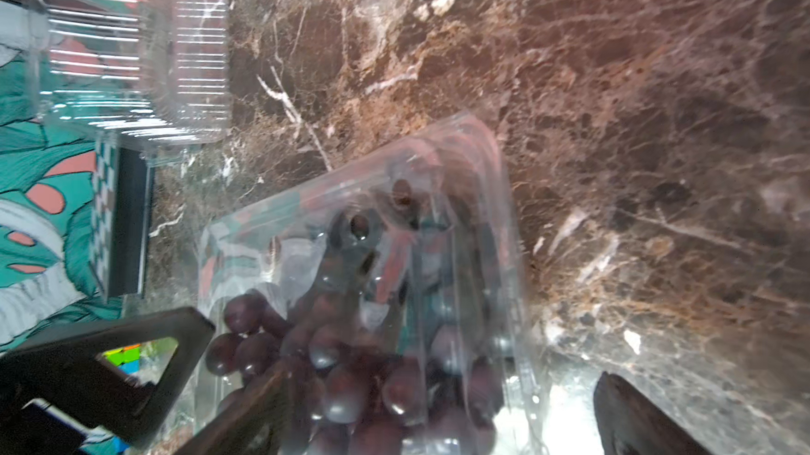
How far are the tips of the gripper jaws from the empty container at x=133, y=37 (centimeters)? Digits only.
27.9
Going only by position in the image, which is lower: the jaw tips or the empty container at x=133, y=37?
the jaw tips
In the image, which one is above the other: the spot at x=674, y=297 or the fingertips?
the spot at x=674, y=297
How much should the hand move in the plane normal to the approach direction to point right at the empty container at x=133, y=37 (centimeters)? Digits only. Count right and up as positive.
(-20.4, 9.3)
